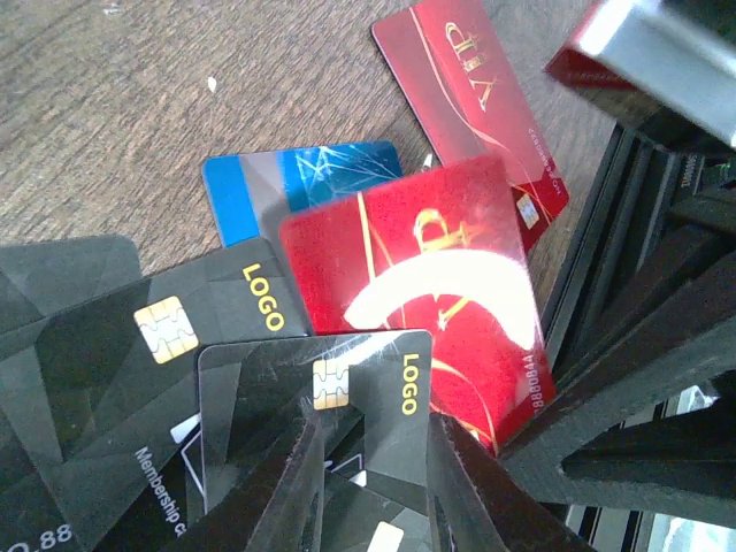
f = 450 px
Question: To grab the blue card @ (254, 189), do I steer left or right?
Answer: It's left for the blue card @ (254, 189).

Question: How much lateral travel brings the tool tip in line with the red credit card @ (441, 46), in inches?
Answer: Probably 0.8 inches to the right.

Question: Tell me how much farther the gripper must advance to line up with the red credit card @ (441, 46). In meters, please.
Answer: 0.085 meters along the approach axis.

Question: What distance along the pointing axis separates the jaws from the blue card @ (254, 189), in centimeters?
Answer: 2.7 centimeters more.

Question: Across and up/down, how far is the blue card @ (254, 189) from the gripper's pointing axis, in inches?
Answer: The gripper should go 1.1 inches to the left and 1.9 inches up.

